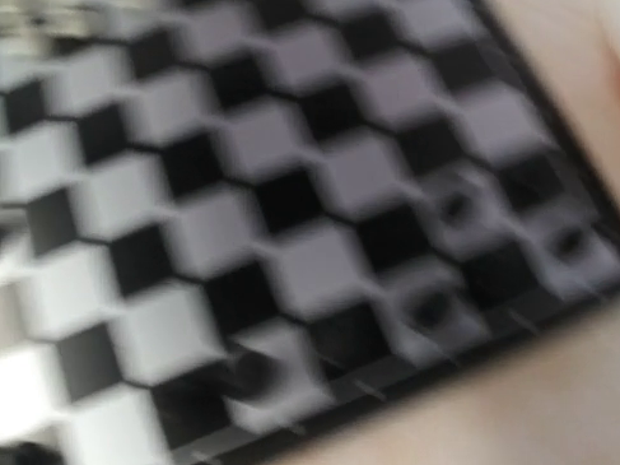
Query: What's the camera's distance to pixel [447, 409] (centimeters)?
Result: 24.3 centimetres, roughly.
Query: Under 20 centimetres from the camera, pixel [158, 361]?
Result: no
Query: i need the depth for pixel [108, 373]
In centimeters, please.
Result: Around 23.5 centimetres.
Query: Determine the distance from pixel [437, 366] to pixel [367, 255]. In centimeters, please.
Result: Roughly 5.0 centimetres.
Query: Pixel [367, 255] is how far from the camera (centimeters)?
Result: 24.9 centimetres.
Query: Tell me the distance from the viewpoint to pixel [190, 116]. In centimeters, please.
Result: 27.5 centimetres.
Query: I want the one farther from the camera, pixel [436, 105] or pixel [437, 366].
Result: My answer is pixel [436, 105].
Query: What's the straight distance from pixel [108, 373] over to pixel [190, 116] (centimeters)?
Result: Around 11.3 centimetres, point to point.
